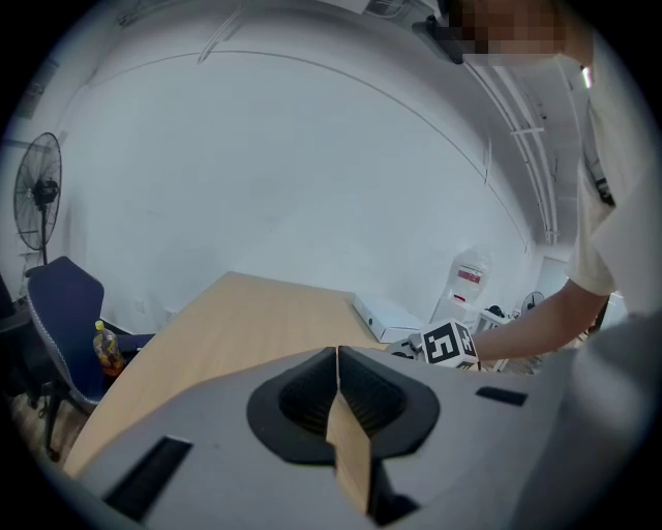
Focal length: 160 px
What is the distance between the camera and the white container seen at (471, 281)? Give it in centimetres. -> 102.5
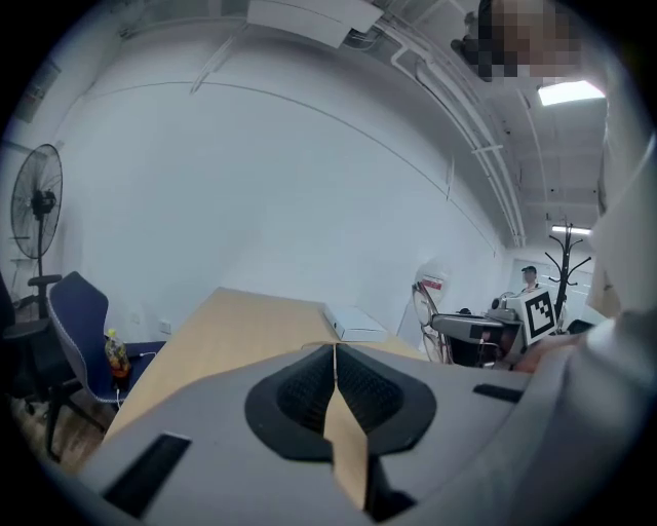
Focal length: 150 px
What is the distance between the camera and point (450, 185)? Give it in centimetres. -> 150.1
